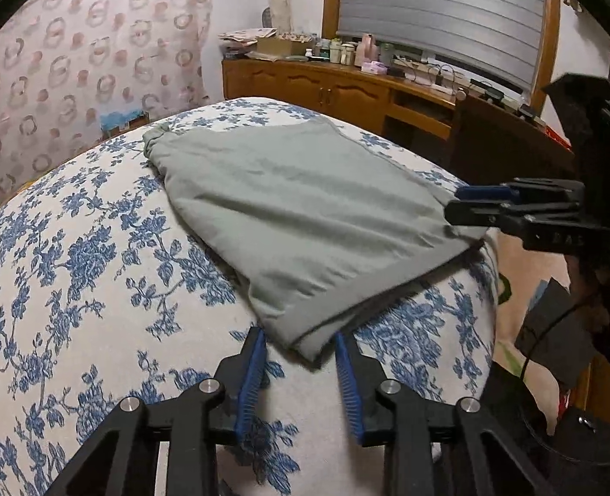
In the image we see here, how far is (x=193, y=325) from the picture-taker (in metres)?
0.124

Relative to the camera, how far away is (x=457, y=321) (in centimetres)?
13.7

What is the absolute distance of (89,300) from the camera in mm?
125

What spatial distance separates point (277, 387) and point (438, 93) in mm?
1456

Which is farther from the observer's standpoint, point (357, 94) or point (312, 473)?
point (357, 94)

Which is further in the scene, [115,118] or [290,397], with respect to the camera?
[115,118]

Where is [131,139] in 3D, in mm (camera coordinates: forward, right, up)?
(302, -242, 159)

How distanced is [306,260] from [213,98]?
7.298ft

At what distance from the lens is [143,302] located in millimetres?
129

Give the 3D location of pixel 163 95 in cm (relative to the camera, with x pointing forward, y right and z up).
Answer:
(153.6, -100.0, 112.7)

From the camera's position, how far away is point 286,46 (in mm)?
1403

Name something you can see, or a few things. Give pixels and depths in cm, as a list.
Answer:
- blue-flowered white cover [88, 283]: 13.3 cm

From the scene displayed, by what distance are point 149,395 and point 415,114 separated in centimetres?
134.3

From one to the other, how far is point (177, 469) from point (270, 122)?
14.44 inches

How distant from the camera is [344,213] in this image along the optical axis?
177 mm

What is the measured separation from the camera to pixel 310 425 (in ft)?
0.311

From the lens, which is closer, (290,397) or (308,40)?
(290,397)

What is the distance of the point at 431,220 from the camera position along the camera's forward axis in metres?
0.187
